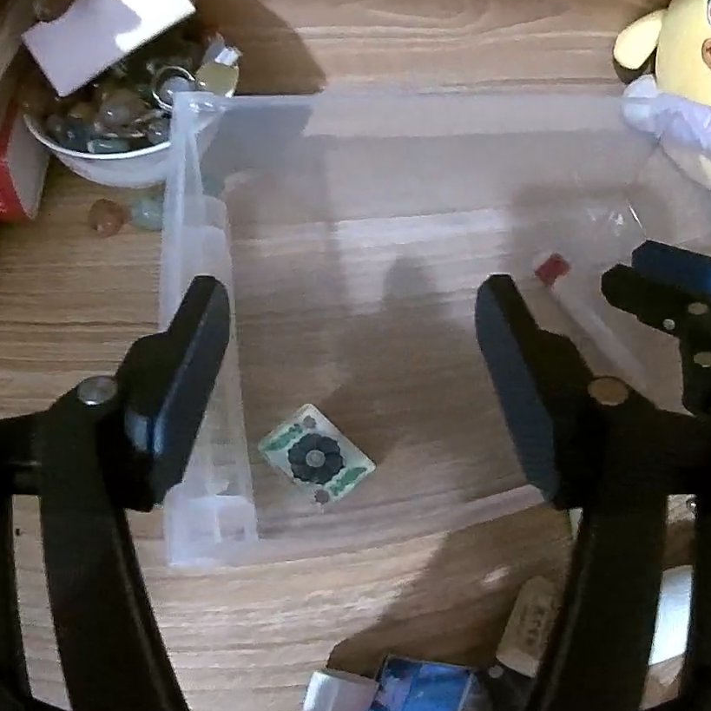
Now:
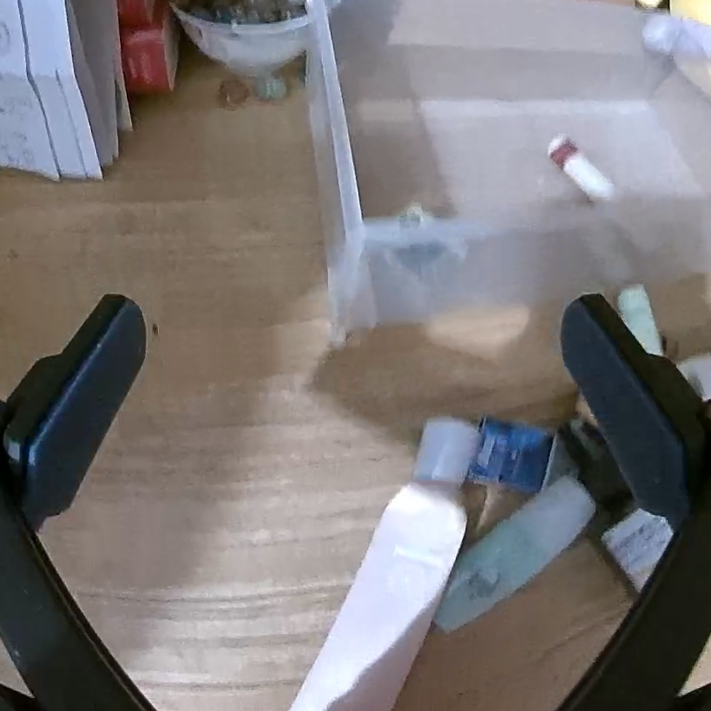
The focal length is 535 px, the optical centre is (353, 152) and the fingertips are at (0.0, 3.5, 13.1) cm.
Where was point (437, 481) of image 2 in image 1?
out of view
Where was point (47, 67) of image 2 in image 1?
out of view
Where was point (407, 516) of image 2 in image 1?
out of view
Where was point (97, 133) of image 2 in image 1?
out of view
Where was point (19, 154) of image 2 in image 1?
out of view
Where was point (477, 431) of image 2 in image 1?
[373, 681]
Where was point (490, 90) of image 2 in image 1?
[426, 203]
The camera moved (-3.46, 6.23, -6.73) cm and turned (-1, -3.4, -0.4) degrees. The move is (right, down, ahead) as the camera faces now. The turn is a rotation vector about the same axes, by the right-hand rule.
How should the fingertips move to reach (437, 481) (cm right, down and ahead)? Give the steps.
Match in image 1: out of view, so can't triangulate
Estimated depth ≈ 15.7 cm
Right of the camera ≈ 2.9 cm
Down from the camera ≈ 11.3 cm
From the fingertips = (right, down, depth) - fingertips = (2.9, 11.3, 15.7) - (0.0, 3.5, 13.1) = (2.9, 7.8, 2.6) cm
Between the fingers? no
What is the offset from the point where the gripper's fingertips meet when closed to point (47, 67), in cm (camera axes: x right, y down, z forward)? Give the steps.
Match in image 1: out of view, so can't triangulate
Estimated depth ≈ 20.6 cm
Right of the camera ≈ -13.5 cm
Down from the camera ≈ -3.8 cm
From the fingertips = (right, down, depth) - fingertips = (-13.5, -3.8, 20.6) - (0.0, 3.5, 13.1) = (-13.5, -7.3, 7.5) cm
Between the fingers? no
